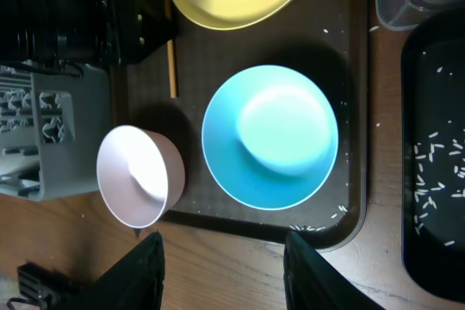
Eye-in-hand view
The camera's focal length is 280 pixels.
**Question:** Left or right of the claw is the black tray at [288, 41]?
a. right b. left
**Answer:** a

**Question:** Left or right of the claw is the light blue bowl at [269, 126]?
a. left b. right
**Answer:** b

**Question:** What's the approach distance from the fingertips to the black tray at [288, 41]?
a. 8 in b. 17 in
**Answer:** a

